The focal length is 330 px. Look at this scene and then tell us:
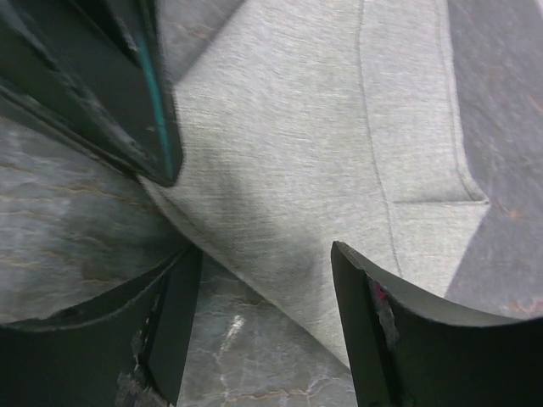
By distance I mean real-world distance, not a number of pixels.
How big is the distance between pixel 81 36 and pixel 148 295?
6.5 cm

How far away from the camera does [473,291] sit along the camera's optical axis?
303 millimetres

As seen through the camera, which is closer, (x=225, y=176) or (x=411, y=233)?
(x=225, y=176)

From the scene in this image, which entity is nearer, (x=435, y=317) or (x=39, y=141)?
(x=435, y=317)

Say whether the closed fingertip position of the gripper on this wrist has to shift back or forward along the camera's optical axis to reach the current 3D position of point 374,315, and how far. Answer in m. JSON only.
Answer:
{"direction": "back", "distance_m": 0.057}

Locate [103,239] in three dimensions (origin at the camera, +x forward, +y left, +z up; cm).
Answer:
(13.3, 6.7, -1.4)

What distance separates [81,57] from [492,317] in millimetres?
106

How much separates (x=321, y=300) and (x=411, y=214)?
109 mm

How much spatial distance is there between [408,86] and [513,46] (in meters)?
0.257

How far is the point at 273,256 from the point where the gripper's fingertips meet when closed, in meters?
0.031

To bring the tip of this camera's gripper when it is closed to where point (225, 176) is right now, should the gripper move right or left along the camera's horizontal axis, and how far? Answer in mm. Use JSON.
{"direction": "left", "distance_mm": 20}

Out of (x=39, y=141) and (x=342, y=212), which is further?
(x=342, y=212)

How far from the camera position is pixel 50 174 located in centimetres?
12.5

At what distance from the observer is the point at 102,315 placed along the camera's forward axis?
0.240 ft

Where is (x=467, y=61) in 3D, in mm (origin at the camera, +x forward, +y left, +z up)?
(334, -201, 146)

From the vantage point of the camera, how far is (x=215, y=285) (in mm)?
160

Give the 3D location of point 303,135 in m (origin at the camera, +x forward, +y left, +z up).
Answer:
(0.199, -0.020, 0.041)

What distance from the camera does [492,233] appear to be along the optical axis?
0.334 metres

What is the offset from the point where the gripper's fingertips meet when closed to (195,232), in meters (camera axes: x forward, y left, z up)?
(0.007, 0.033, 0.008)

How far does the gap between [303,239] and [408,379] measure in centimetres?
12.3

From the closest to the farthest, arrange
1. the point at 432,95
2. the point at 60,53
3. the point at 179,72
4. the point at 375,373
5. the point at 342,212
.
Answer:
the point at 60,53
the point at 375,373
the point at 179,72
the point at 342,212
the point at 432,95

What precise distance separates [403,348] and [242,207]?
0.111 m

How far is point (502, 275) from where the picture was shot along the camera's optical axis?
33.9 cm

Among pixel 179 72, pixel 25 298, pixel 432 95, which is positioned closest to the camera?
pixel 25 298

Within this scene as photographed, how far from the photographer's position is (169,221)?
149mm

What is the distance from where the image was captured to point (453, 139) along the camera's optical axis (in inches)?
11.91

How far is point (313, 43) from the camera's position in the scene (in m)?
0.210
